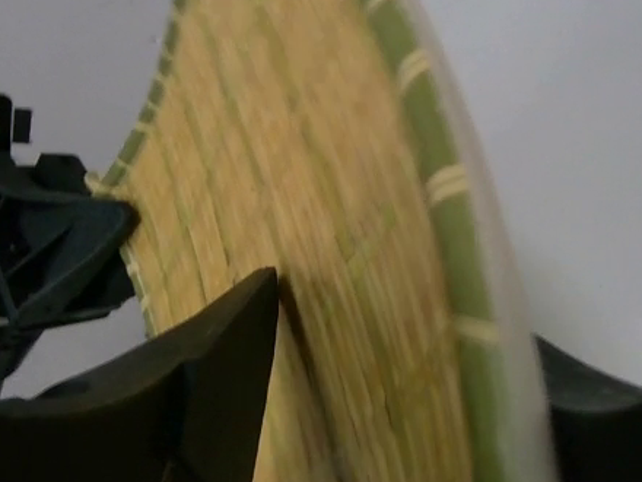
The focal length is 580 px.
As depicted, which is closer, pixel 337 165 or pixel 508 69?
pixel 337 165

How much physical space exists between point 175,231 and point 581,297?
0.211 metres

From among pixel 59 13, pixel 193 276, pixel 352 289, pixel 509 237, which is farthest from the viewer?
pixel 59 13

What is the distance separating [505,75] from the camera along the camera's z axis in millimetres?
411

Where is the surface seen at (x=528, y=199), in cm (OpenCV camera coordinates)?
(13.2, -2.6, 35.3)

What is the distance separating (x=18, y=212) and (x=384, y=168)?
0.865 ft

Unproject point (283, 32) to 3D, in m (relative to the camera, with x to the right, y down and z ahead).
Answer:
(-0.008, -0.047, 0.129)

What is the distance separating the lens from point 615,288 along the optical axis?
286mm

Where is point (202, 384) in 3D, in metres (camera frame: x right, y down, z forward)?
(-0.017, 0.021, 0.088)

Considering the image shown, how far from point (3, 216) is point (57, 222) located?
0.039 m

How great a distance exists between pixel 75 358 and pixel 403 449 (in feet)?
2.602

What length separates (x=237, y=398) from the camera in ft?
0.354

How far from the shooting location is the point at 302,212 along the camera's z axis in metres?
0.128

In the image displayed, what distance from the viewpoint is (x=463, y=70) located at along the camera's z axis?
1.492ft

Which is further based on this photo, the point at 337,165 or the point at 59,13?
the point at 59,13

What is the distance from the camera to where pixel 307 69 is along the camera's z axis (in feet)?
0.393

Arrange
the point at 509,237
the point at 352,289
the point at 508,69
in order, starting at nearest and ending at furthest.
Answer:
the point at 352,289, the point at 509,237, the point at 508,69

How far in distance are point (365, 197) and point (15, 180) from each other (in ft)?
0.869

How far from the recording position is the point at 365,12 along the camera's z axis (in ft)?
0.319

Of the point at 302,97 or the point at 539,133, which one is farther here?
the point at 539,133

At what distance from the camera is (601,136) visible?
324 millimetres

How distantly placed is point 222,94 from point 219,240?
0.150 ft

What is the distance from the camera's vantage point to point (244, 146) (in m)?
0.161
